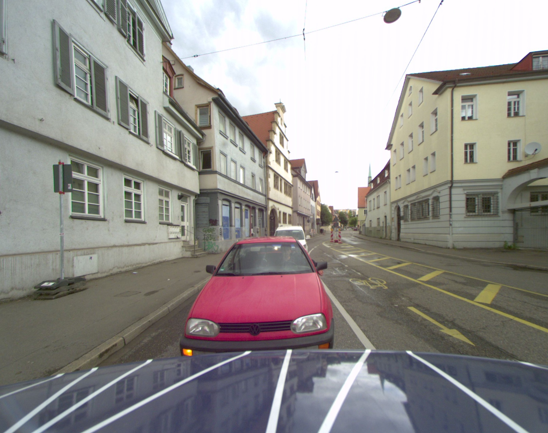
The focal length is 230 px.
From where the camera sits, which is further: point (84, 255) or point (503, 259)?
point (503, 259)

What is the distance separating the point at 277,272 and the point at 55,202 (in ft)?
17.3

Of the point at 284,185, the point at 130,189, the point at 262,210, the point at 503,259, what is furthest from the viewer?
the point at 284,185

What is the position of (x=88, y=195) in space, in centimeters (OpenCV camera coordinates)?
(-551, -59, 742)

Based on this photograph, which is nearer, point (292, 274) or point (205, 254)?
point (292, 274)

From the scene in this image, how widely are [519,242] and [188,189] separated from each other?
808 inches

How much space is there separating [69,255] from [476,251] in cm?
1929

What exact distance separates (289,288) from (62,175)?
5.82 m

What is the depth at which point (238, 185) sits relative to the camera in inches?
700

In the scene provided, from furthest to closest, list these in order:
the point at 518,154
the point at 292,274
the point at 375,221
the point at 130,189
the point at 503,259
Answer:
the point at 375,221 → the point at 518,154 → the point at 503,259 → the point at 130,189 → the point at 292,274

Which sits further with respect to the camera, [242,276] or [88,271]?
[88,271]

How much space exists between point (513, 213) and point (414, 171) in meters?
8.16

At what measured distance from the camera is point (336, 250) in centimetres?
1681

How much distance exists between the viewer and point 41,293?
5102 millimetres

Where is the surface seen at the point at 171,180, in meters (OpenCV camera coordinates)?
(-4.65, -1.61, 11.20)

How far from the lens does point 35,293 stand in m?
5.41

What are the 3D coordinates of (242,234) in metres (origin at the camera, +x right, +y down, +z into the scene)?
(-2.37, 1.42, 18.13)

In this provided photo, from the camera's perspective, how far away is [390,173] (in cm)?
2927

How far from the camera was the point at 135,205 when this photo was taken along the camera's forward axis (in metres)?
9.29

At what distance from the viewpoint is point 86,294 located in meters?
5.99

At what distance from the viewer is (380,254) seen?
13.8 meters

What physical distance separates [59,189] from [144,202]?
4.14m

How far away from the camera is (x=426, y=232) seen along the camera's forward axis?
59.0 feet
